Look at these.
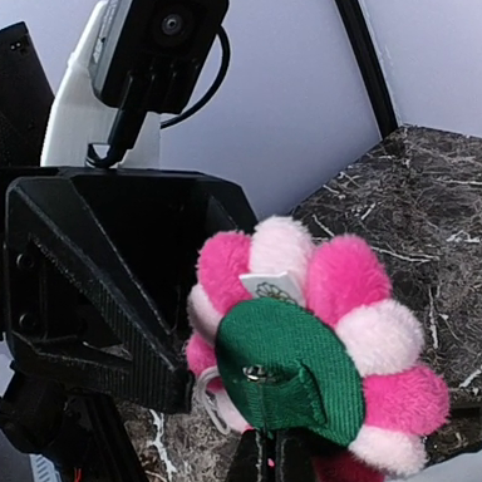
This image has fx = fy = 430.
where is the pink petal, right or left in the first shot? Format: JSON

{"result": "right"}

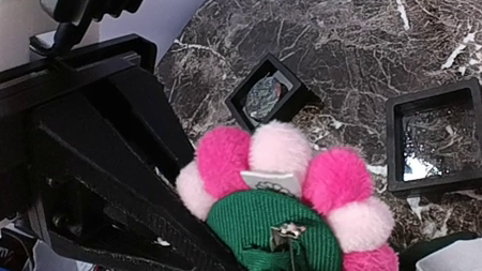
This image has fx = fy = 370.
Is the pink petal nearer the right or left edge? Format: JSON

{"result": "right"}

